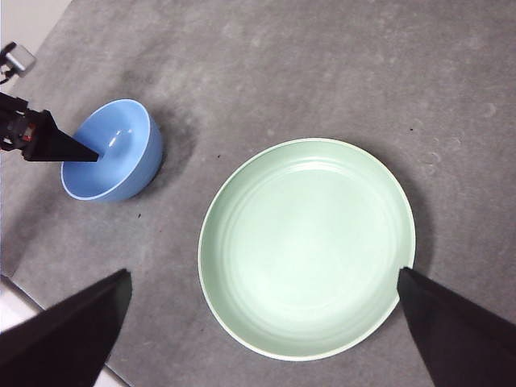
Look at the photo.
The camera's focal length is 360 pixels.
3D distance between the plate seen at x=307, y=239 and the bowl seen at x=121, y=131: 11.9 inches.
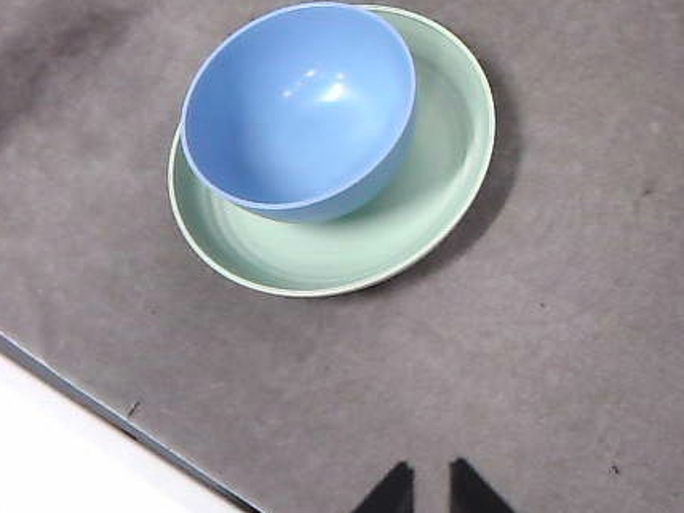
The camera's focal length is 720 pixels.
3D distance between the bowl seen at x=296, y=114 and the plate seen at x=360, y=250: 4.1 inches.
